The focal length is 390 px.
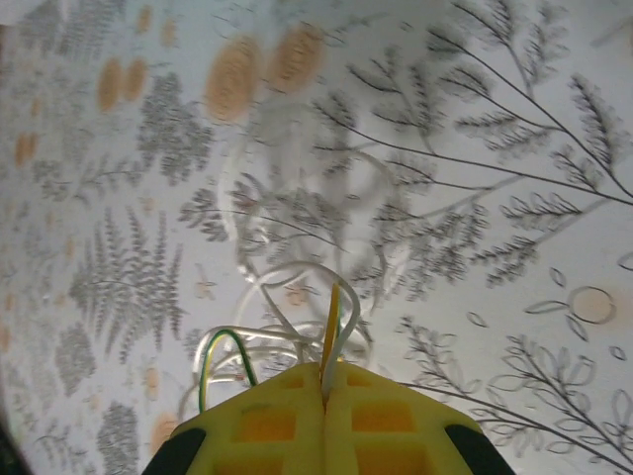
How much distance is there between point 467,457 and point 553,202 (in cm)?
7.2

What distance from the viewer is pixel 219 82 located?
19.5cm

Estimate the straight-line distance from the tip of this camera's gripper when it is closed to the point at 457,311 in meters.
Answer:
0.046

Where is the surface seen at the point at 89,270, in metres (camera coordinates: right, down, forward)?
(-0.167, 0.024, 0.278)

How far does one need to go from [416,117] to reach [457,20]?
0.031 metres

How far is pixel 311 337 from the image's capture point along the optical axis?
0.482 ft

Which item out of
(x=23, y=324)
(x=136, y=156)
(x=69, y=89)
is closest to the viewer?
(x=136, y=156)

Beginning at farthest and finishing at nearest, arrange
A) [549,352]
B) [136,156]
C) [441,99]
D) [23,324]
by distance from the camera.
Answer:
[23,324]
[136,156]
[441,99]
[549,352]

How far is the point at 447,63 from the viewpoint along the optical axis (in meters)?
0.120

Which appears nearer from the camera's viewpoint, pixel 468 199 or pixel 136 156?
pixel 468 199

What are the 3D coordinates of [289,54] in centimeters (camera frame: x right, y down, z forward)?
(-1.3, -7.8, 16.4)

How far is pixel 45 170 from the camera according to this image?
1.167 feet

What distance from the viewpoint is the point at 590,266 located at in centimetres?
9.4

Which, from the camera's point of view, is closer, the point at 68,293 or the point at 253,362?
the point at 253,362

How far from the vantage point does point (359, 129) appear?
139mm

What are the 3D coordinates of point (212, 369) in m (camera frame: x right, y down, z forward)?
(-0.050, 0.062, 0.180)

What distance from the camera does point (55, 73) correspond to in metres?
0.356

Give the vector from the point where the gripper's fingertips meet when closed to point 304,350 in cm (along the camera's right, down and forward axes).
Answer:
(-0.7, 0.8, 5.5)

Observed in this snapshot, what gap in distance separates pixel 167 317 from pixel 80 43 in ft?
0.864

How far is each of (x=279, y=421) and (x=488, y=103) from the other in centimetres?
10.1

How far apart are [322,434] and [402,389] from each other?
22mm

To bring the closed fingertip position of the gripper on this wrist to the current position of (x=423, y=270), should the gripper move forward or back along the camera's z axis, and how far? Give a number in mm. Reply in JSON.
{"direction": "forward", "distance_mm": 27}

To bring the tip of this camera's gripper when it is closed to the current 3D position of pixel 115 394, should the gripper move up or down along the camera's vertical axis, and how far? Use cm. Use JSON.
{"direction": "down", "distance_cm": 6.3}

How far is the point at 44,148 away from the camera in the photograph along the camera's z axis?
36.2cm

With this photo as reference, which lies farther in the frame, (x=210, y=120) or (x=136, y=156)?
(x=136, y=156)

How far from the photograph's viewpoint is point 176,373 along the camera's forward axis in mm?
200

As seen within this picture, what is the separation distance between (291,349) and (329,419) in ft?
0.289
